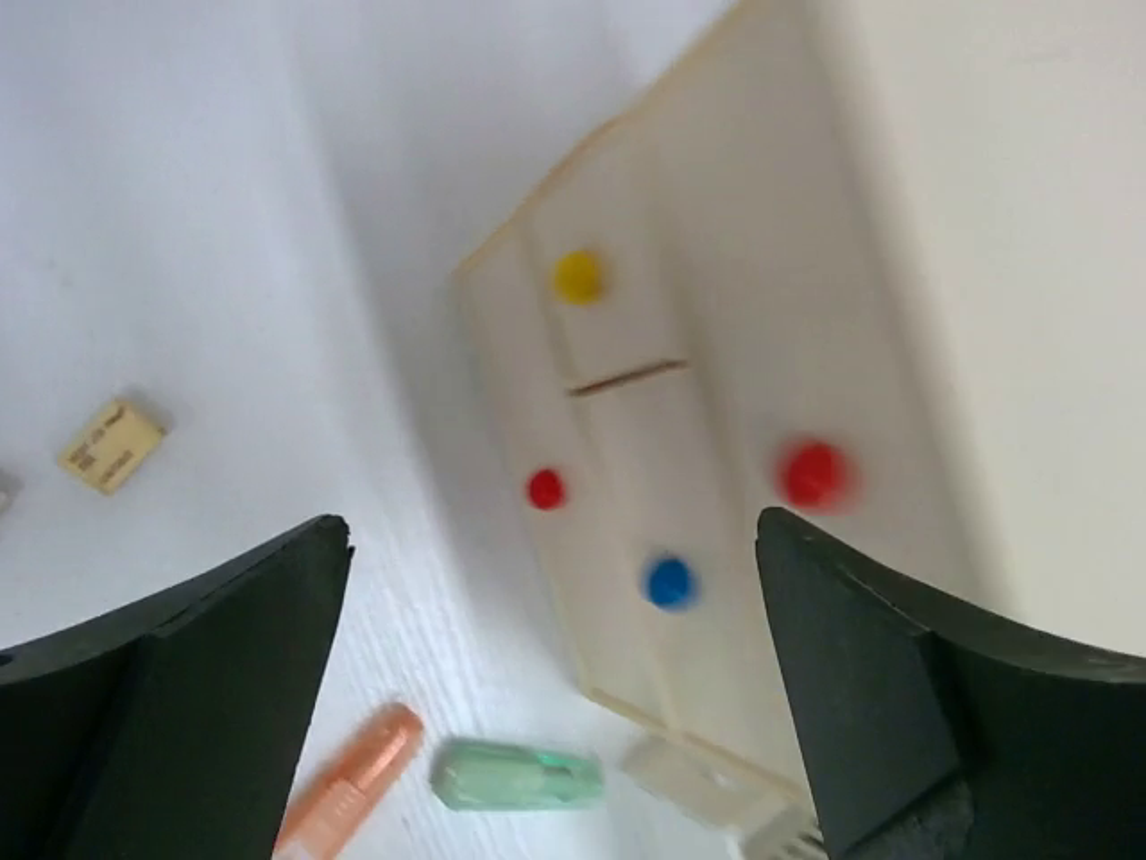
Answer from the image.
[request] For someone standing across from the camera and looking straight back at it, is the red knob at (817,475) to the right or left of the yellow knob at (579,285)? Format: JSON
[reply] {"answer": "left"}
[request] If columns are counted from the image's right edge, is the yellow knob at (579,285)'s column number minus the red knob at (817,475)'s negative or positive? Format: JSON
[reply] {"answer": "positive"}
